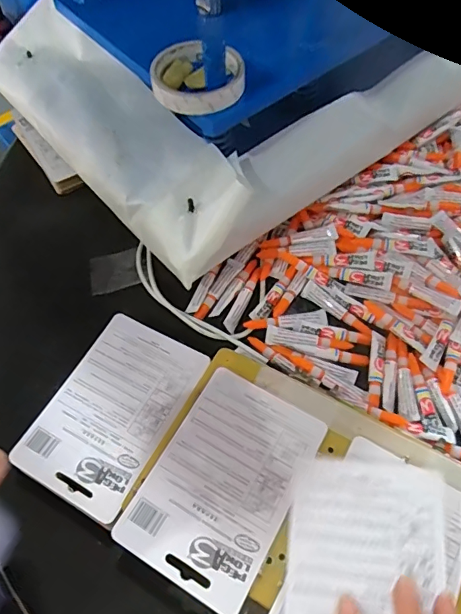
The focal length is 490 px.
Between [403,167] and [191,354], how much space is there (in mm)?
357

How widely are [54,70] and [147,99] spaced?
0.499 ft

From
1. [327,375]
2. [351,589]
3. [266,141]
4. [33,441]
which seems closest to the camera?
[351,589]

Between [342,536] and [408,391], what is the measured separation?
16.3 centimetres

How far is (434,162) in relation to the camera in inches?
23.81

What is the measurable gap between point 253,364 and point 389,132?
326 millimetres

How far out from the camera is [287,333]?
19.56 inches

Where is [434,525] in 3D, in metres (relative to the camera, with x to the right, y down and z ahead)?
(0.148, 0.158, 0.351)

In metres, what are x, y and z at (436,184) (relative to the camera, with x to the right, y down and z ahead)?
(0.247, -0.147, 0.583)

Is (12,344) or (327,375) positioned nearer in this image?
(327,375)

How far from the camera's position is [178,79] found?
482 mm

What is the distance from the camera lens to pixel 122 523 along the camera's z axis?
37.8 cm

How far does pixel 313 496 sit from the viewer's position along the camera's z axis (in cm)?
36.9

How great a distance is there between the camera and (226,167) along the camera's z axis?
495 millimetres

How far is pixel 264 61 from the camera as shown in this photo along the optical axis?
20.63 inches

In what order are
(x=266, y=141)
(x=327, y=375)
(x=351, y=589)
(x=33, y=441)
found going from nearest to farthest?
(x=351, y=589), (x=33, y=441), (x=327, y=375), (x=266, y=141)

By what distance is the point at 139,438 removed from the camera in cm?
42.6

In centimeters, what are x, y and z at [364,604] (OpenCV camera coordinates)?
(9.3, 20.6, 33.7)

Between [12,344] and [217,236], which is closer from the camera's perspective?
[217,236]

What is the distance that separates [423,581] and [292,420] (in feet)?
0.483

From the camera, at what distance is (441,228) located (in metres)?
0.545

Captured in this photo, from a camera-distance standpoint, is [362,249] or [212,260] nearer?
[212,260]

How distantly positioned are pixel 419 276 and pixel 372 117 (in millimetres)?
186
